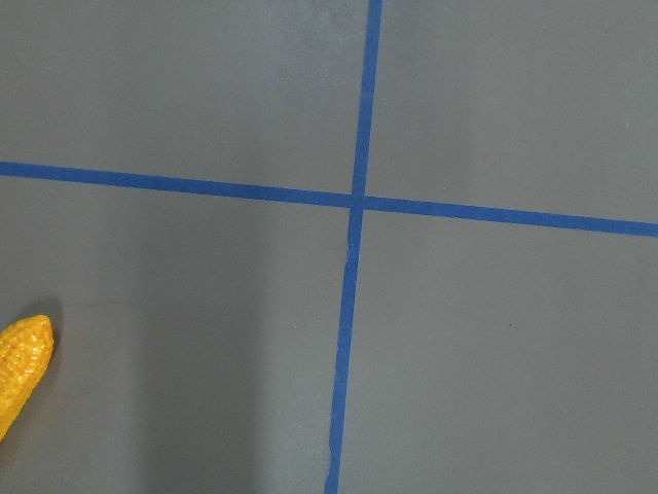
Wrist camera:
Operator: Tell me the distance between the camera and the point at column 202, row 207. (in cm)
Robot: 35.2 centimeters
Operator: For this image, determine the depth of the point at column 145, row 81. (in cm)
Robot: 35.0 centimeters
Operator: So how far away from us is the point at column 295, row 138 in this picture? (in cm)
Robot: 35.4 centimeters
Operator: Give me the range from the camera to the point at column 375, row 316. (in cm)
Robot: 35.7 centimeters
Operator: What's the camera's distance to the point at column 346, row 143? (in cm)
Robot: 35.5 centimeters
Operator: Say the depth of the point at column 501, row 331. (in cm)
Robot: 36.0 centimeters
